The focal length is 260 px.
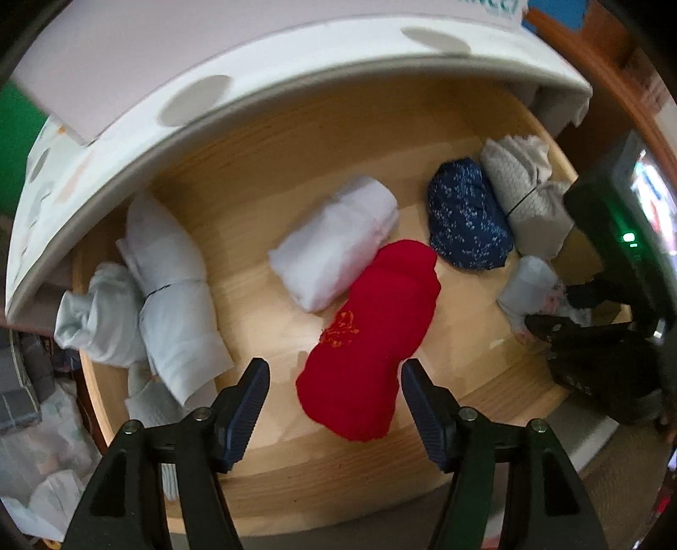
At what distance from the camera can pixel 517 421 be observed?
112 millimetres

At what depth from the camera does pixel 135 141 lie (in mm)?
61

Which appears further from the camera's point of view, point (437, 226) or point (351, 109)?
point (351, 109)

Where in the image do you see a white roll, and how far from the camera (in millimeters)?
[334, 246], 149 millimeters

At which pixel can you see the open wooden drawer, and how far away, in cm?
(262, 478), 15.9 cm

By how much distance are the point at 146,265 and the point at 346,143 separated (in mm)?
197

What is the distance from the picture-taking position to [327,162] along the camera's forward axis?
0.208 m

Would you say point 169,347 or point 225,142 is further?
point 225,142

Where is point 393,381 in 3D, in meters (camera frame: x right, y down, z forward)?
(0.032, 0.049, 0.132)

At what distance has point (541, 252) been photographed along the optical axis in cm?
15.8

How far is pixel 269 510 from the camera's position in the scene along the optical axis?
110mm

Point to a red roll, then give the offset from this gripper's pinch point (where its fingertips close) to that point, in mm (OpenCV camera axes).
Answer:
[377,326], offset (22, -17, 1)

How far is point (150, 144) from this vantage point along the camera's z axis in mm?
61

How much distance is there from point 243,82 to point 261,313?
0.157m

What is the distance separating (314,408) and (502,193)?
204 millimetres

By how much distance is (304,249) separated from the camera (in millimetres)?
149

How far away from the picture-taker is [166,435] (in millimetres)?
63

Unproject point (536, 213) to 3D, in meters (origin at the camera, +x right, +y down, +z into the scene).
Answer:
(0.152, -0.059, 0.146)

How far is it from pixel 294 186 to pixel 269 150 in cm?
5.2
